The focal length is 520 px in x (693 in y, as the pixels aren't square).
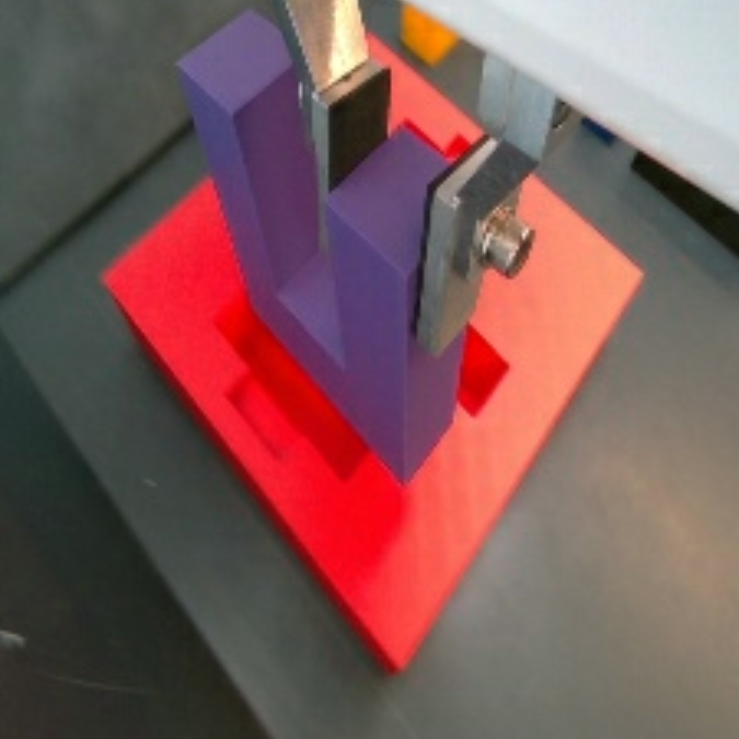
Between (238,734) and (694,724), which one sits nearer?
(238,734)

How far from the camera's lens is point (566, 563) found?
0.994 ft

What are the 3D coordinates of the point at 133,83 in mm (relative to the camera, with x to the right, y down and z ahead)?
(-175, -159, 377)

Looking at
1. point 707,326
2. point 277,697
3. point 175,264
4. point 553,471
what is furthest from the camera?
point 707,326

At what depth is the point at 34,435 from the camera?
282 mm

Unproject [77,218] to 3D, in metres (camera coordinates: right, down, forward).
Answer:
(-0.212, -0.082, 0.367)

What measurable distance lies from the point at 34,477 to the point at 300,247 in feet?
0.550

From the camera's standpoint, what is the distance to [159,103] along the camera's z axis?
39.0 centimetres

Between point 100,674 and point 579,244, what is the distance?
30.4 cm

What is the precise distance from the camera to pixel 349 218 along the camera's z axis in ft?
0.435

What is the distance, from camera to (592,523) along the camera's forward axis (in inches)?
12.29

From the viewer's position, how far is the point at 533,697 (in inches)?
10.88

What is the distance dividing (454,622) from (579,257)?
179mm

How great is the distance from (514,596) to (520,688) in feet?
0.120

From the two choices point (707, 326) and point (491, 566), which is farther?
point (707, 326)

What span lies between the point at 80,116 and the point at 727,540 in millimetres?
476

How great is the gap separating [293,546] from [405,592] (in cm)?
7.1

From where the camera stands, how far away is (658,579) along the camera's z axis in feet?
0.993

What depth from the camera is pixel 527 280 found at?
308 millimetres

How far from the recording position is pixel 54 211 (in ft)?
1.174

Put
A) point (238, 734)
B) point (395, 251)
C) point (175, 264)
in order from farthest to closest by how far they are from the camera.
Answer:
point (175, 264) > point (238, 734) > point (395, 251)

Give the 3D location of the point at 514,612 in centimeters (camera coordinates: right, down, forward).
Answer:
(8.2, 10.4, 29.2)

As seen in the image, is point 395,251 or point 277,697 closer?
point 395,251
